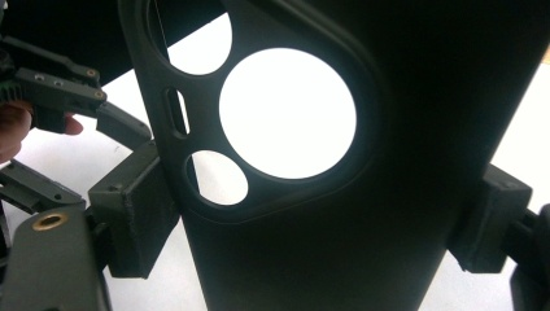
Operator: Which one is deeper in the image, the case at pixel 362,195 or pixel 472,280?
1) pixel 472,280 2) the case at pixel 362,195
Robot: 1
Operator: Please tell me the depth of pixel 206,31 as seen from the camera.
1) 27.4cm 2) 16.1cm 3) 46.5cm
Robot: 3
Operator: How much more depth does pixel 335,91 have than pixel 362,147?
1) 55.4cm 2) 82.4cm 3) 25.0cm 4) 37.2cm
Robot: 3
